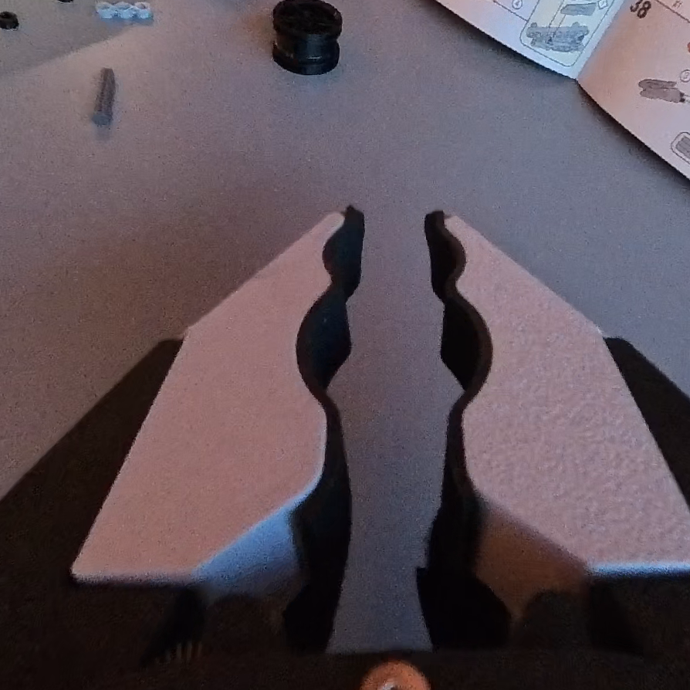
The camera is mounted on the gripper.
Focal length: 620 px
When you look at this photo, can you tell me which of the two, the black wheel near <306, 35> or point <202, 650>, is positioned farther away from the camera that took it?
black wheel near <306, 35>
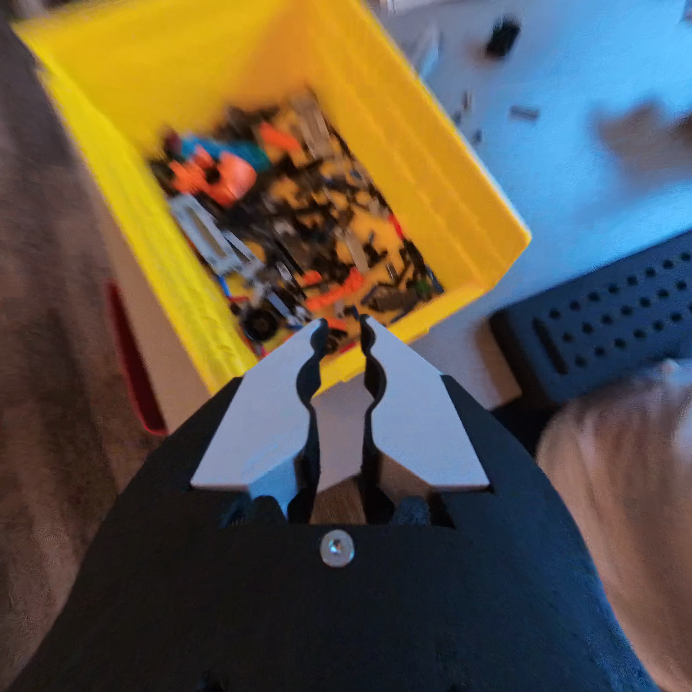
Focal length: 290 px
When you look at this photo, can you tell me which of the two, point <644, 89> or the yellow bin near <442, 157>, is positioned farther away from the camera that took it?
point <644, 89>
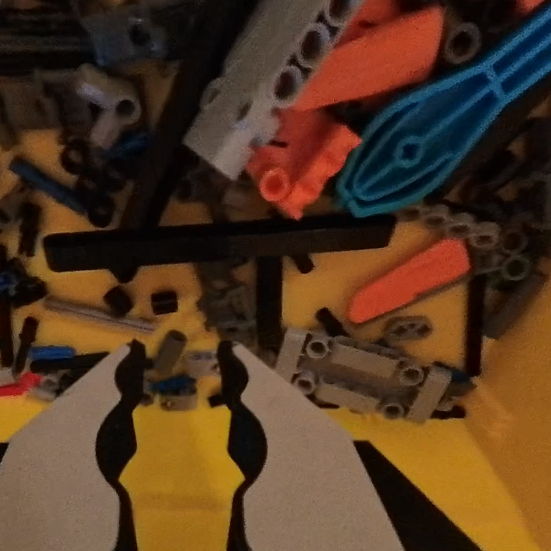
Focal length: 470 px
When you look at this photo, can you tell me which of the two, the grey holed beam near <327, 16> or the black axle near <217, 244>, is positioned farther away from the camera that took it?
black axle
